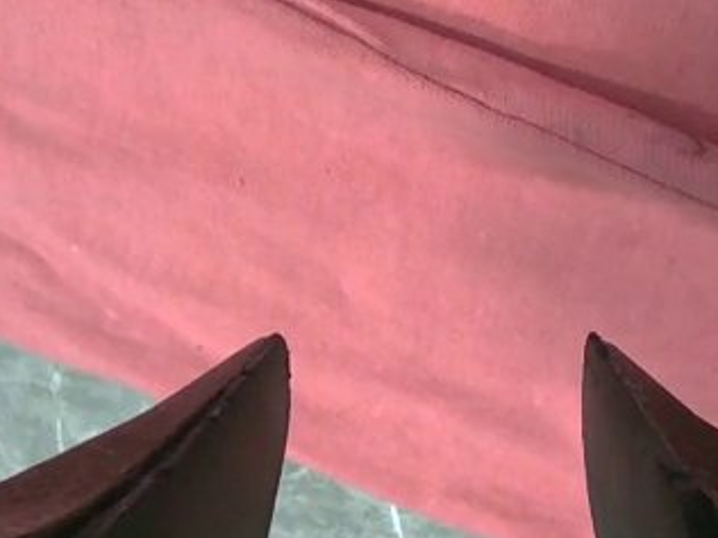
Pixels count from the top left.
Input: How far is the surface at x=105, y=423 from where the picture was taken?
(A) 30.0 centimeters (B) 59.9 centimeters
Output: A
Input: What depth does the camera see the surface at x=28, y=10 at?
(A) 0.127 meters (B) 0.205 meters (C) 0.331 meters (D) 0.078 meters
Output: B
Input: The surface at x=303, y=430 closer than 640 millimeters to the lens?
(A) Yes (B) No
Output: A
